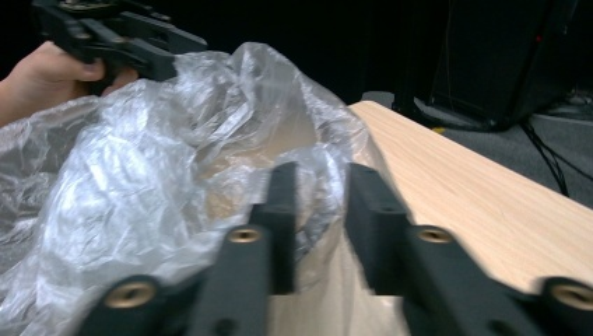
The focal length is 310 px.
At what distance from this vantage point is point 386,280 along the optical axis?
0.080 m

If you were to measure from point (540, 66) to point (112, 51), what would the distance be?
174.3 cm

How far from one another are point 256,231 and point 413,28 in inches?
65.98

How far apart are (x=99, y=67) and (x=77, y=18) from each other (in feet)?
0.138

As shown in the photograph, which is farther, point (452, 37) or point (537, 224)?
point (452, 37)

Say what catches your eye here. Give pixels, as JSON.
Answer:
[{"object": "plastic bag", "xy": [140, 168]}]

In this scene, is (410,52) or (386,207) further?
(410,52)

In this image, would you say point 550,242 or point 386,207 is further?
point 550,242

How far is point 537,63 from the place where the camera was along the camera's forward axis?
1.350 metres

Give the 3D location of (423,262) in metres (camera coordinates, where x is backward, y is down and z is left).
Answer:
(-0.062, 0.019, -0.026)

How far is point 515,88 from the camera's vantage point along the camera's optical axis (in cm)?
143.3

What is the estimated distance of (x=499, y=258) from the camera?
37.0cm

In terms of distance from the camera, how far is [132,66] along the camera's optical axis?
0.783ft

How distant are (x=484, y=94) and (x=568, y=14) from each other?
1.367 feet

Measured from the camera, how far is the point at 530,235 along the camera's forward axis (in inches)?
15.38

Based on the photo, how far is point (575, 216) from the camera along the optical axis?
0.409m

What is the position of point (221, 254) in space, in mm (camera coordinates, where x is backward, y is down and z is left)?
(-64, 18, 16)

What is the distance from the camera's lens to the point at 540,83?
4.854 ft
